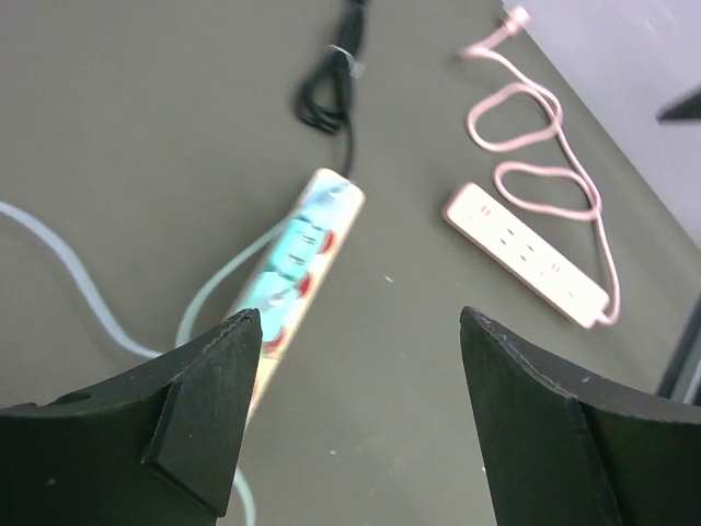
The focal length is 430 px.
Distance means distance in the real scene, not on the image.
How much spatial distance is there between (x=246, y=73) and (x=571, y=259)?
0.424 metres

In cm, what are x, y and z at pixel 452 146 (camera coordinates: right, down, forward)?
(11.4, -13.8, 50.3)

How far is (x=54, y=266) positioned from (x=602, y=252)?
589 millimetres

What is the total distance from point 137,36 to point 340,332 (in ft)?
1.033

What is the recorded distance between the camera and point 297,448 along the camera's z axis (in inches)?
12.10

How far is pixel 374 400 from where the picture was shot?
1.133 ft

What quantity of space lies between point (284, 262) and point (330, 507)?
0.179 metres

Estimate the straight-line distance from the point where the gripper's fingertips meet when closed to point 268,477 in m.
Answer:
0.201

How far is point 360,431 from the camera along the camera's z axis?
13.06 inches

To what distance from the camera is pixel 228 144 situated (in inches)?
14.73

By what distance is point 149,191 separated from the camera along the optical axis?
0.329 metres

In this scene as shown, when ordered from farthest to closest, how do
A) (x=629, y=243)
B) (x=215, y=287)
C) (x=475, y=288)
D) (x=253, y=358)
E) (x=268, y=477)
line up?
(x=629, y=243) > (x=475, y=288) > (x=215, y=287) > (x=268, y=477) > (x=253, y=358)

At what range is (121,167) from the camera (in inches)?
12.84

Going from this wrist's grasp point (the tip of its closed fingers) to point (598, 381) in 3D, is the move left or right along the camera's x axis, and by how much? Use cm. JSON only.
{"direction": "right", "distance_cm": 4.7}

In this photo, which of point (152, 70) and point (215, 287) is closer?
point (215, 287)

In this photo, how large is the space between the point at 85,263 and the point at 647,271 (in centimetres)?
65.6

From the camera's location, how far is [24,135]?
30.5 cm

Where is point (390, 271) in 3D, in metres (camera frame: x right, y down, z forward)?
(0.032, 0.007, 0.399)

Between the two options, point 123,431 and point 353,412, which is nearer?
point 123,431

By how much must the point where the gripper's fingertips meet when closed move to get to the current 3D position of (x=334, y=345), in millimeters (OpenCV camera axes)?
(-18, 48, 199)

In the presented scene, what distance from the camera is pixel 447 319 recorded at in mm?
406

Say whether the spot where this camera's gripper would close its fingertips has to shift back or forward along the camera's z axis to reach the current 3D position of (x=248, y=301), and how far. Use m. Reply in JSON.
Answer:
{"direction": "forward", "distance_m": 0.105}

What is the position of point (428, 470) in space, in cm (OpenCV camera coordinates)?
(5.9, 16.7, 34.4)

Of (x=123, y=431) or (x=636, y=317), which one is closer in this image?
(x=123, y=431)

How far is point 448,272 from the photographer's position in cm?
42.9

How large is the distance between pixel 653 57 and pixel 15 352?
0.835 m

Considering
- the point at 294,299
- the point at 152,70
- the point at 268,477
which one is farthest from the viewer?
the point at 152,70
